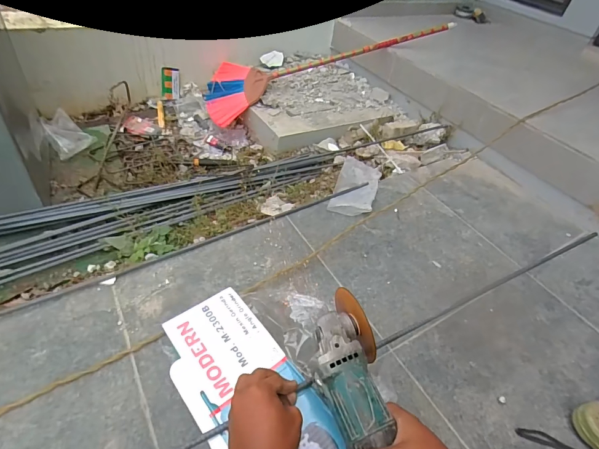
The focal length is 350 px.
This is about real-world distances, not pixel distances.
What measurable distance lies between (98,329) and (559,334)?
2.789ft

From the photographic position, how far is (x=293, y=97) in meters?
1.23

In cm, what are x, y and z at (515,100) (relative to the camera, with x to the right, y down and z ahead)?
(70.8, -40.6, 116.3)

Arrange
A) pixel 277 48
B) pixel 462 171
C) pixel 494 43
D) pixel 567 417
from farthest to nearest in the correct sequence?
1. pixel 494 43
2. pixel 277 48
3. pixel 462 171
4. pixel 567 417

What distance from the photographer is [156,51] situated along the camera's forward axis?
1.21 metres

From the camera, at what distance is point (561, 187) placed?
91.7 cm

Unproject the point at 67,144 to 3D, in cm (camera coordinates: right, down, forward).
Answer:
(-67.3, -23.3, 103.2)

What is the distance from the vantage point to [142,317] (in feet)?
2.11

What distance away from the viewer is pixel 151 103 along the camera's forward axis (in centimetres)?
123.8

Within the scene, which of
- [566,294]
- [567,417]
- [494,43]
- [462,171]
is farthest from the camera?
[494,43]

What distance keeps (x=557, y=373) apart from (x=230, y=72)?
49.21 inches

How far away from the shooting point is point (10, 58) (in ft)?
2.73

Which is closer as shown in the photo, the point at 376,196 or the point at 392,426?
the point at 392,426

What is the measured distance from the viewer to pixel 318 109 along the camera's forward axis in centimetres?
119.3

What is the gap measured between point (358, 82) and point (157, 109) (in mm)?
755

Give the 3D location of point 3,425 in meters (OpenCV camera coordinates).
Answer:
(-0.423, 0.287, 0.508)

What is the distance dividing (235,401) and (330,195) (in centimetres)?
62.4

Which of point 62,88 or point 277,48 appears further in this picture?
point 277,48

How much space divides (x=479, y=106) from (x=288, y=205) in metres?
0.65

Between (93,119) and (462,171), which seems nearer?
(462,171)

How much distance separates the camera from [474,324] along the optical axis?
682 millimetres

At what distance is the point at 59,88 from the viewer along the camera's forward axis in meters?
1.11

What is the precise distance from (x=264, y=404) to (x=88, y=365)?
35.8cm
